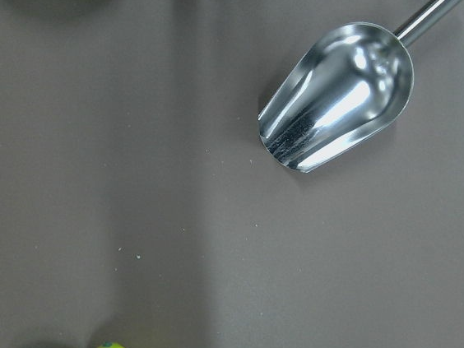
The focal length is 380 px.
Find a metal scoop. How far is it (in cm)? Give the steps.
Pixel: (337, 110)
Edges: (343, 25), (410, 93)
Apparent size = √((410 - 343)² + (93 - 25)²) = 95 px
Actual size ≈ 8.4 cm
Distance from the camera = focal length · actual size / apparent size = 380 · 8.4 / 95 = 33.6 cm
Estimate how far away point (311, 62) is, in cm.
34.0
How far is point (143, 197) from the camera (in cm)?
36.9
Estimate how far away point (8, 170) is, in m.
0.365
